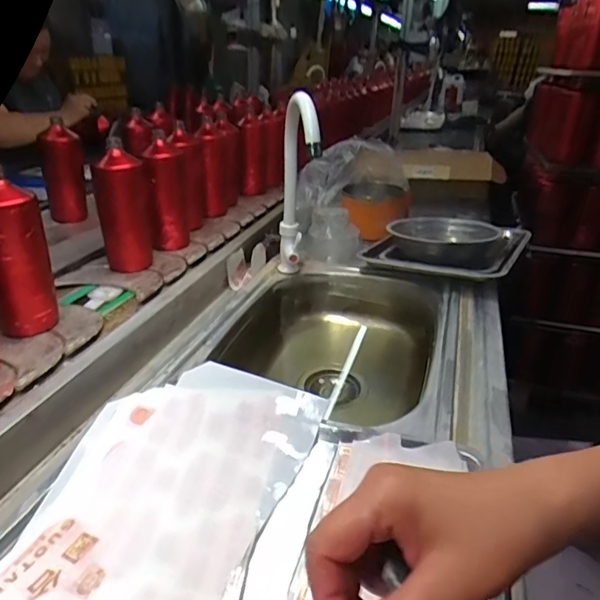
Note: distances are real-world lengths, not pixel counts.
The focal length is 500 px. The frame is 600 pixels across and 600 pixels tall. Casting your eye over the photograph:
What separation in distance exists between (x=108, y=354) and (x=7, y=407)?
0.440ft

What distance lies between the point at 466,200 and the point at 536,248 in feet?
0.920

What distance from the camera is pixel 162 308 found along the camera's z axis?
0.730 metres

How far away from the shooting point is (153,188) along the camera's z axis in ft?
2.963

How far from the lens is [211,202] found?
1164mm

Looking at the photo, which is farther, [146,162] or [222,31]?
[222,31]

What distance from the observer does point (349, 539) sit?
233 mm

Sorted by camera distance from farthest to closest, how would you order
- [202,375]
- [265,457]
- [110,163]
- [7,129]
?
1. [7,129]
2. [110,163]
3. [202,375]
4. [265,457]

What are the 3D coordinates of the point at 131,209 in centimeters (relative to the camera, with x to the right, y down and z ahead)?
(-28.7, -15.4, 84.6)

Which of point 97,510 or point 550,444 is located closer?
point 97,510

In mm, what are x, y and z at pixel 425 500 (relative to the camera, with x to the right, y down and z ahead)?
(61, 96, 240)

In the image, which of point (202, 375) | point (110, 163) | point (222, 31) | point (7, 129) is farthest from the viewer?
point (222, 31)

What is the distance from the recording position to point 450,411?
55.4cm

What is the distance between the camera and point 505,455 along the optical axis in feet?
1.600

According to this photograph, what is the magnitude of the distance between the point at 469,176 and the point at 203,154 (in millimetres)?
710

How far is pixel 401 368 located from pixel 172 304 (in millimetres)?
399

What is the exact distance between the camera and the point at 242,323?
876mm

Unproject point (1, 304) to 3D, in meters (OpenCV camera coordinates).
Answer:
(-0.395, 0.005, 0.657)

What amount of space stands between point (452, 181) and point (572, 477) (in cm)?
116.8

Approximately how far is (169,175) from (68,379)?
49.1 cm

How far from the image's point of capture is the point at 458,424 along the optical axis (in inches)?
21.29

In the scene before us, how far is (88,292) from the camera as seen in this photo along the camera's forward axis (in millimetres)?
813
